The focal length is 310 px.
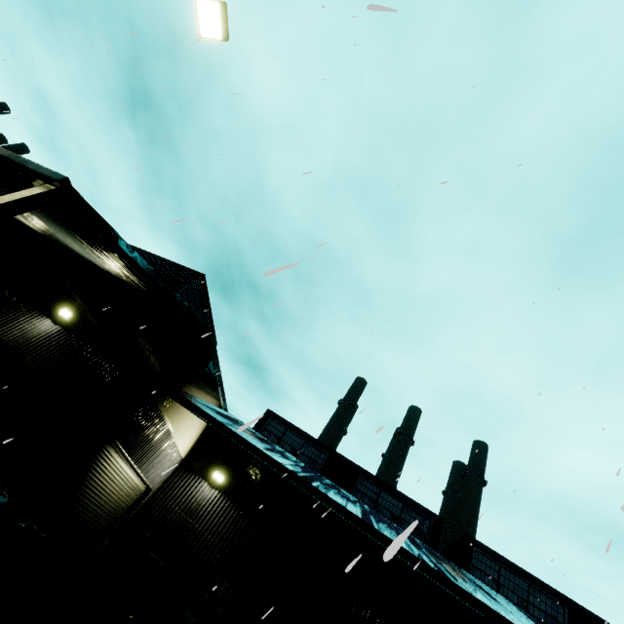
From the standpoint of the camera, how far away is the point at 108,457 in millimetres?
9844

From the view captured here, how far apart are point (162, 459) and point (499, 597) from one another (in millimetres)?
12699

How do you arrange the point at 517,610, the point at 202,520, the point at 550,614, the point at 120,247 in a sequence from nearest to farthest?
the point at 120,247
the point at 517,610
the point at 202,520
the point at 550,614

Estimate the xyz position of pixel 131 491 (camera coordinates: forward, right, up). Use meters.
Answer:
(11.66, -6.76, -6.72)

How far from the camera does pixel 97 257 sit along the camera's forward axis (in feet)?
33.1

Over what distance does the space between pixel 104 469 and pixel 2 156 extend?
8921 mm

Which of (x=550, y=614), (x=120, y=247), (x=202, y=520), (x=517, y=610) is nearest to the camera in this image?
(x=120, y=247)

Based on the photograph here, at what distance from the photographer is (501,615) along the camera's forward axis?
6336 mm

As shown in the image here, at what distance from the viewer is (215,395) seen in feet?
45.4

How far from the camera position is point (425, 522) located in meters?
15.6

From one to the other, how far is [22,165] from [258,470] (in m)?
12.9

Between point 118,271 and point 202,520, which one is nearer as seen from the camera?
point 118,271

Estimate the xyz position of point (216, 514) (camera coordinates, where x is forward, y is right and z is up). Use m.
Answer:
(12.37, -3.77, -8.02)

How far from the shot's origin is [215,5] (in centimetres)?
664

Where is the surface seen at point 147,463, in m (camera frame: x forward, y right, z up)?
(11.49, -6.05, -5.58)

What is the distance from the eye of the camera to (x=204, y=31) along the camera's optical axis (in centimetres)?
709

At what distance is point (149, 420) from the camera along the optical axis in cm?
1055

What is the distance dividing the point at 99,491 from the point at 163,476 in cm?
293

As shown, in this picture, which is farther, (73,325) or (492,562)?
(492,562)

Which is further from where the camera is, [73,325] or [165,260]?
[165,260]

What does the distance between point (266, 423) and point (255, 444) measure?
388 inches

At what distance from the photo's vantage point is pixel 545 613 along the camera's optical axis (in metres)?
13.5

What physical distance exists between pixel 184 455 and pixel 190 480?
105cm
